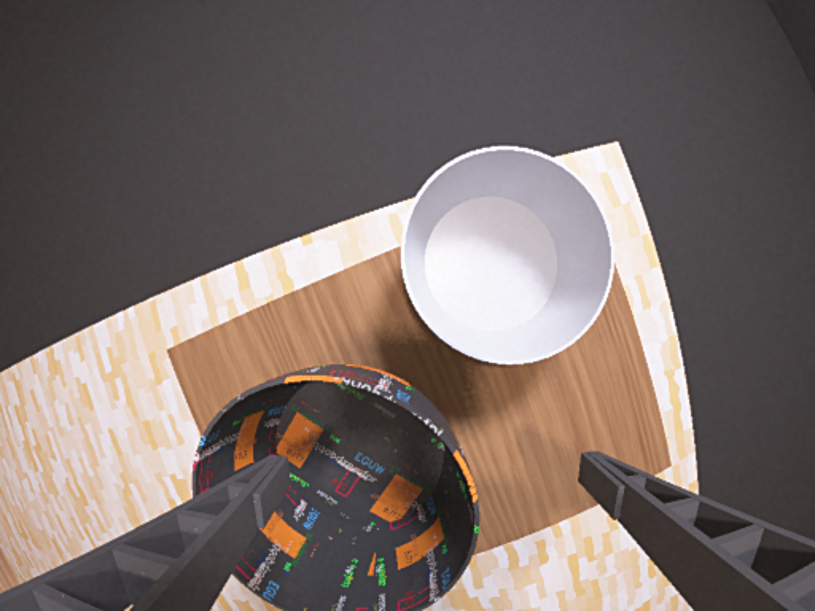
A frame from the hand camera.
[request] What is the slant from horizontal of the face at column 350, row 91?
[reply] 0°
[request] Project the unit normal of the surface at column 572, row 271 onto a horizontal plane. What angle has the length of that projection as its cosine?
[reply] 13°
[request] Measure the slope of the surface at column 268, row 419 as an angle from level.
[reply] 78°
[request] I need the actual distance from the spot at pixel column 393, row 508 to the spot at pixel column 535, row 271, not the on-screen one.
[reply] 21.9 centimeters
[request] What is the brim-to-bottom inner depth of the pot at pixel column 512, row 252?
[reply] 7.6 centimeters
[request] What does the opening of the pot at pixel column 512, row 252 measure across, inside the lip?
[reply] 12.2 centimeters
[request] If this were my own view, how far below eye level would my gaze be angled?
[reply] 87°
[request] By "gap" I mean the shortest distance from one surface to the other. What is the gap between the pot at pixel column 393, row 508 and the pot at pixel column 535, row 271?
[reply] 3.5 centimeters
